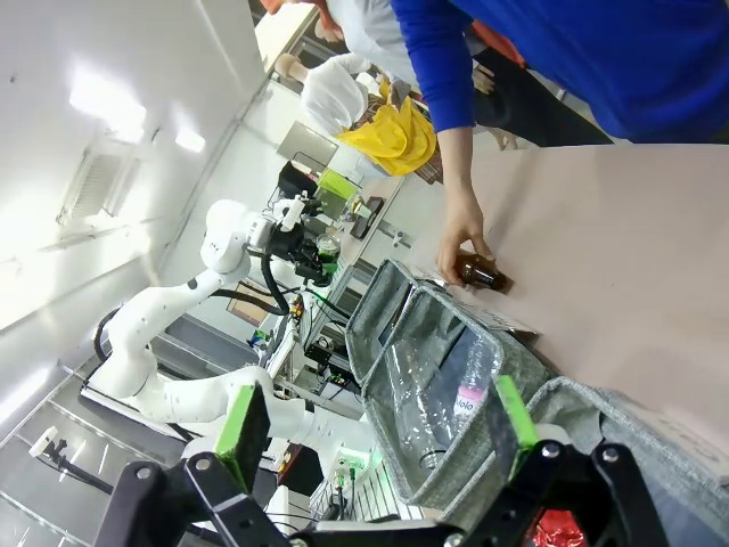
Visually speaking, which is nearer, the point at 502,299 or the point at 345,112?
the point at 502,299

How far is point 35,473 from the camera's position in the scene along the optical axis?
2.222 m

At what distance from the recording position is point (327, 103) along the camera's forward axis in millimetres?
2342

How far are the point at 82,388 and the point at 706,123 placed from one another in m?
4.492

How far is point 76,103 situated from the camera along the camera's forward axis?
193.7 cm

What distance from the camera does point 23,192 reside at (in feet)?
5.976

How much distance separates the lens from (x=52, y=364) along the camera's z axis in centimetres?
317.5

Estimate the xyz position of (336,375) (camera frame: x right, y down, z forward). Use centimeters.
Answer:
(-18.0, 58.8, 253.6)

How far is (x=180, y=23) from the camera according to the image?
99.88 inches

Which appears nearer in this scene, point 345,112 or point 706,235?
point 706,235

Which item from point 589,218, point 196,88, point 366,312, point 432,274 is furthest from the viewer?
point 196,88

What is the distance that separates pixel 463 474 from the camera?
41.2 cm

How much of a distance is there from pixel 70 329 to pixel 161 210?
1.756 metres

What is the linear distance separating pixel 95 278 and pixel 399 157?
3136 millimetres

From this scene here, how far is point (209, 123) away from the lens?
4.429 metres

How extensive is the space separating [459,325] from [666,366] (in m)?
0.381

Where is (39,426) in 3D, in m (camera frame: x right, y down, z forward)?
(-2.855, 1.273, 2.645)

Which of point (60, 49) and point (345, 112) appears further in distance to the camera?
point (345, 112)

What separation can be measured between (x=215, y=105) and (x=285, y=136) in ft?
4.196

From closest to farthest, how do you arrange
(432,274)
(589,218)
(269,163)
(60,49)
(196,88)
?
(589,218), (432,274), (60,49), (196,88), (269,163)

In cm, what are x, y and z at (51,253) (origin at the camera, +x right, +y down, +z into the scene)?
(-231.4, -20.5, 242.7)

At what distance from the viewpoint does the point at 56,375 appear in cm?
320.4

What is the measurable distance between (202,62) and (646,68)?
3.960 metres
